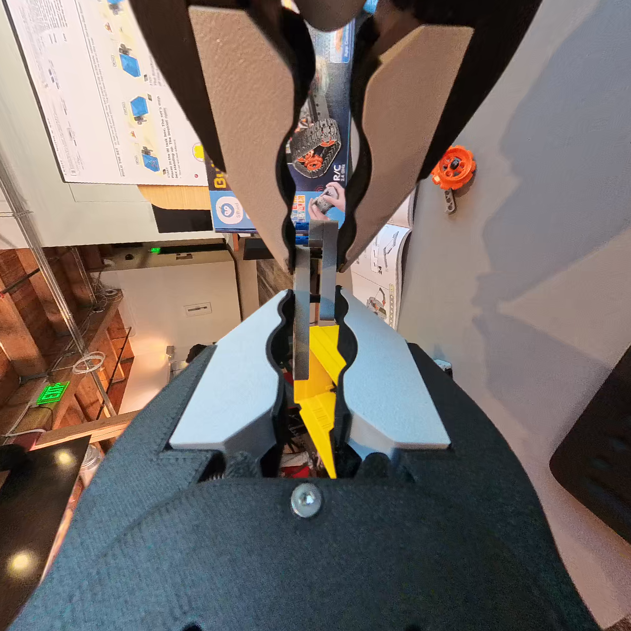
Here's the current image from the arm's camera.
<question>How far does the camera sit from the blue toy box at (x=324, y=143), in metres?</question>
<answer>Approx. 0.400 m</answer>
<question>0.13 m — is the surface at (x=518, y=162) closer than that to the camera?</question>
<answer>No</answer>
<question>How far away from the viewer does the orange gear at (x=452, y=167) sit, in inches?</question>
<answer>Approx. 9.9 in</answer>
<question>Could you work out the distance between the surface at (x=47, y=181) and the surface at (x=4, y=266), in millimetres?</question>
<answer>Approx. 1401 mm</answer>
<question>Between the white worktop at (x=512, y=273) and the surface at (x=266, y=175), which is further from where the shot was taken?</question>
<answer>The white worktop at (x=512, y=273)</answer>
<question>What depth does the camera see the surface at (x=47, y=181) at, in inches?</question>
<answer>Approx. 132.7 in</answer>
